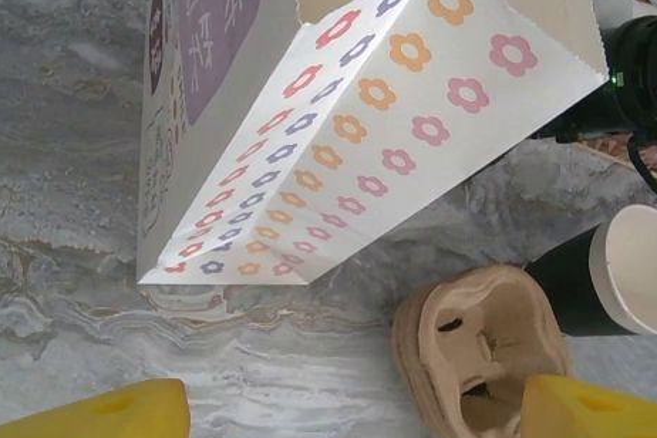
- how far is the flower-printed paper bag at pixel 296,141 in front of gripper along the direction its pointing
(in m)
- 0.143 metres
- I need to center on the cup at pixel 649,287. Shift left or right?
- right
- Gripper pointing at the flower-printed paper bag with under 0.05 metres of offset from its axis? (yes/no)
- yes
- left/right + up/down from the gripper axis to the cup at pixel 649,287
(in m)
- right by 0.214 metres; down by 0.157 metres
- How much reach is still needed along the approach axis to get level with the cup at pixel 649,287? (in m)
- 0.266 metres
